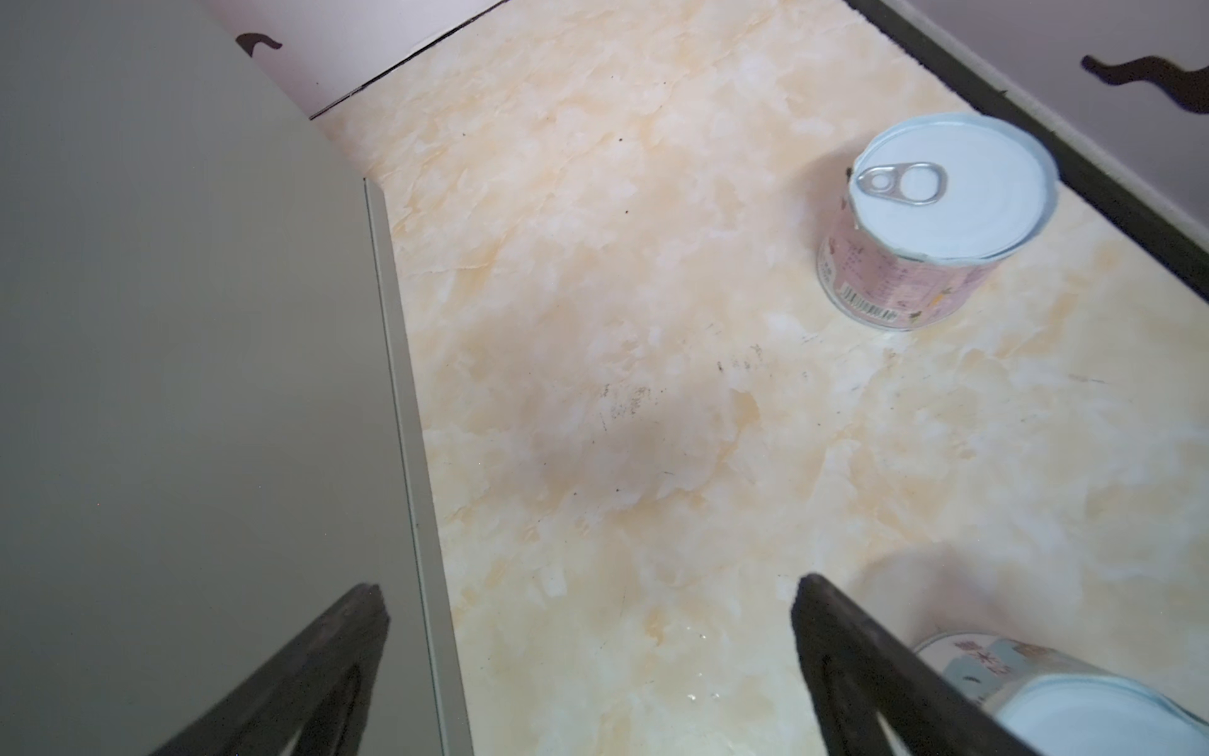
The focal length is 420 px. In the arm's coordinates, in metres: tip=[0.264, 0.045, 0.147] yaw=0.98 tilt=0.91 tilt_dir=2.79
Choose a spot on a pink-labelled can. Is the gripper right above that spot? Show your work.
Pink-labelled can: at (951, 195)
Going straight down, the gripper lands at: (662, 574)
Offset right in the image ≈ 0.142 m
Offset up in the image ≈ 0.141 m
Image right, in the arm's axes = (cos(yaw), sin(yaw)) = (cos(0.98), sin(0.98)) = (0.557, 0.830)
Image up, in the arm's axes = (-sin(yaw), cos(yaw)) = (-0.830, 0.557)
Move = offset right × image right + offset up × image up = 0.142 × (0.557, 0.830) + 0.141 × (-0.830, 0.557) = (-0.038, 0.196) m
New position = tip + move = (0.264, 0.045) + (-0.038, 0.196) = (0.226, 0.241) m
Distance to move = √((-0.038)² + 0.196²) = 0.200 m
Lined up (within 0.02 m)? 0.200 ≥ 0.02, so no
